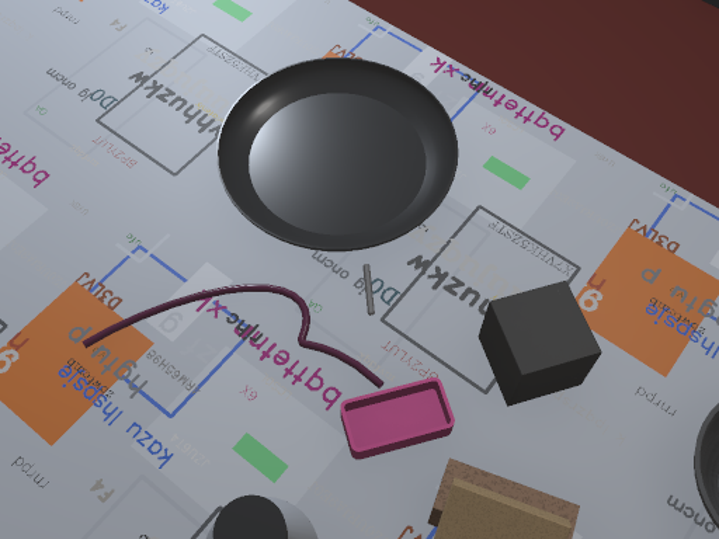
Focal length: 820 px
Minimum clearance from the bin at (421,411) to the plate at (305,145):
106 millimeters
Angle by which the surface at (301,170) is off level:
0 degrees
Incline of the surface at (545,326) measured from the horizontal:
0 degrees
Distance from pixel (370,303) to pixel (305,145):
150 millimeters
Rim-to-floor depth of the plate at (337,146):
17 millimeters
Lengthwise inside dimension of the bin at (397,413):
63 millimeters
